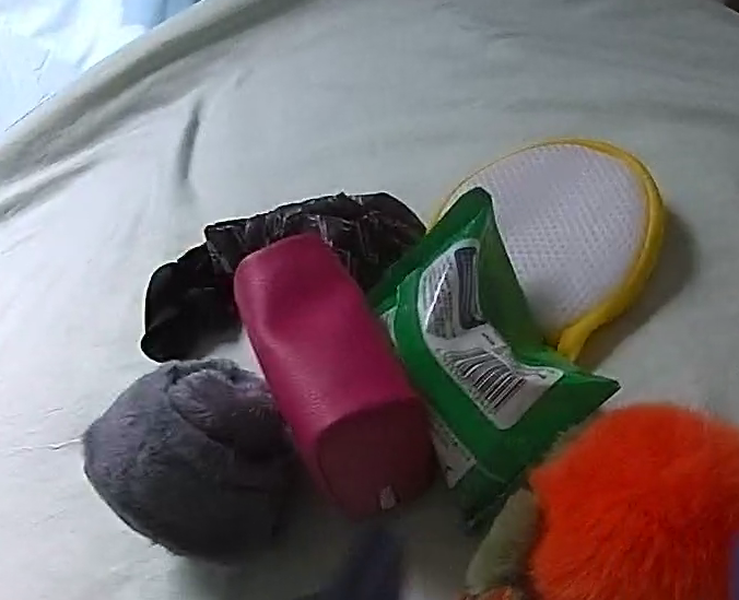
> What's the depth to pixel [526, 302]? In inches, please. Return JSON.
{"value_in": 9.8}
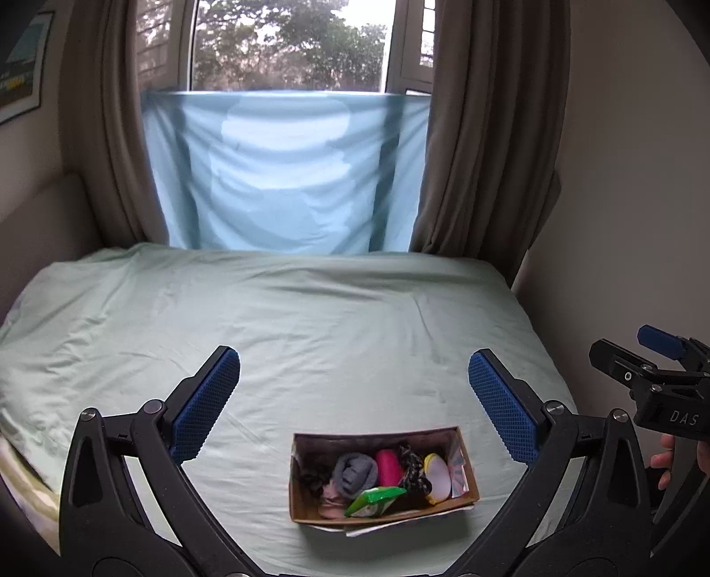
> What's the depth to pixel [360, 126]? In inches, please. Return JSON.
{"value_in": 36.4}
